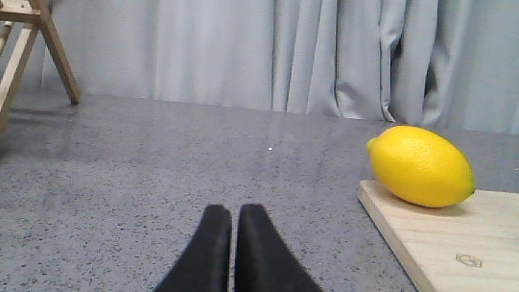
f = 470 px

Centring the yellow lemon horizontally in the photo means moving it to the left.
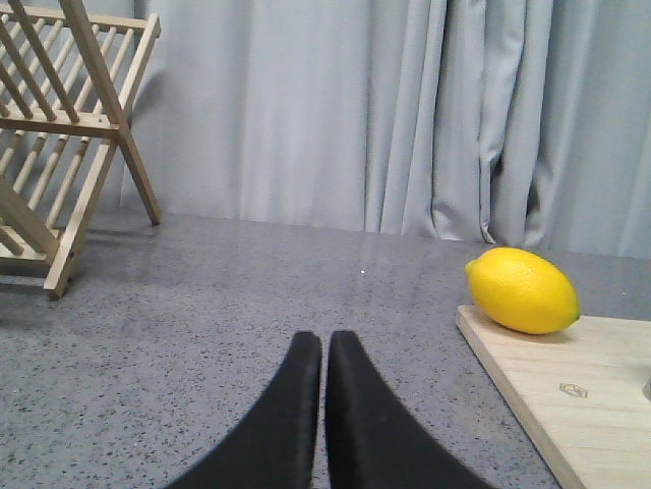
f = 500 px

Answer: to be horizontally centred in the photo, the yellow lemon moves left.
